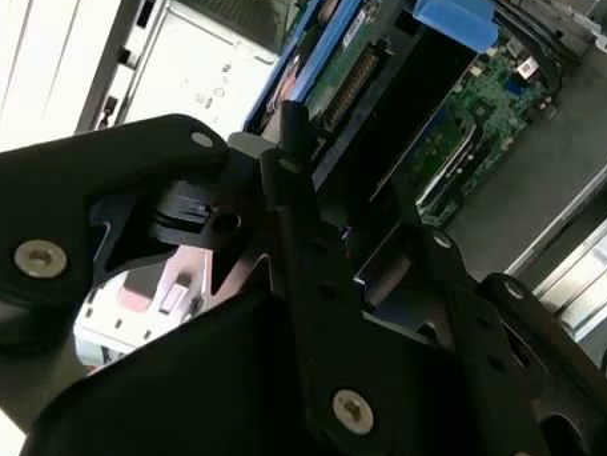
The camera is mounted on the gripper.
Does the point at (498, 238) lie farther from the camera than the point at (481, 8)? Return a boolean.
=> true
How much distance separates the camera from the point at (526, 362) in inches?
=> The depth is 4.3 inches.
distance the point at (181, 192) and the point at (234, 258)
Give it in inches.
=> 0.7 inches
Determine whether the point at (234, 258) is positioned farther from the camera than the point at (308, 116). Return a boolean.
=> false
